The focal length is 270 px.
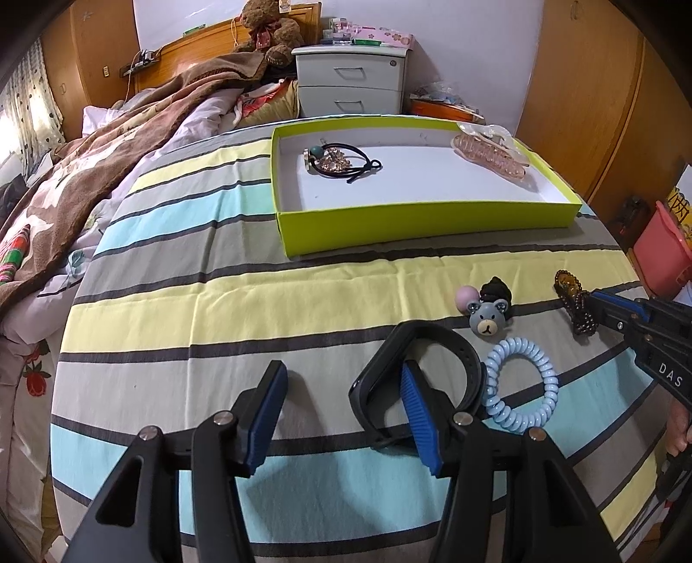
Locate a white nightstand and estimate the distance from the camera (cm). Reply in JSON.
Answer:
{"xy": [353, 82], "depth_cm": 71.0}

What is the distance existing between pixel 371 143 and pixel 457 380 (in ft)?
0.780

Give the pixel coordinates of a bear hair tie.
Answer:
[488, 320]

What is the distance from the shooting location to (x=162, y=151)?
15.68 inches

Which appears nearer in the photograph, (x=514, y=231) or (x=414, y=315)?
(x=414, y=315)

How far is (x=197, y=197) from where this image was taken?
20.4 cm

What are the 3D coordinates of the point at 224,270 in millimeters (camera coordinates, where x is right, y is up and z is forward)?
(-74, 18, 156)

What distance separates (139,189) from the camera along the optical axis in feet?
0.748

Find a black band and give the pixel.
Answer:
(432,341)

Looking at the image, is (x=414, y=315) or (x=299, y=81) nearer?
(x=414, y=315)

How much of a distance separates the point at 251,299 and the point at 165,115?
88.0 centimetres

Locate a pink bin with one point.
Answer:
(661,251)

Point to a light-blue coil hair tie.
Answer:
[523, 385]

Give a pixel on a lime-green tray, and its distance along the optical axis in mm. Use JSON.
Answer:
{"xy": [432, 221], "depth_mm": 156}

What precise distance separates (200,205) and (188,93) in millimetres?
855

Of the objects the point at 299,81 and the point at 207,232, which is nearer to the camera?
the point at 207,232

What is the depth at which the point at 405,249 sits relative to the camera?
0.542 feet

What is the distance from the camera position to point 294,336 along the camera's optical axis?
0.133 m

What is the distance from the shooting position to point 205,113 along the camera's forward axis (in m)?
0.497

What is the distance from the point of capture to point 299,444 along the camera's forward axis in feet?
0.343

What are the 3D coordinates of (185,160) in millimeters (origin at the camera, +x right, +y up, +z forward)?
(-192, 169, 254)

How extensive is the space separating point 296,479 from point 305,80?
108.3 cm

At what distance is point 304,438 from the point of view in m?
0.106
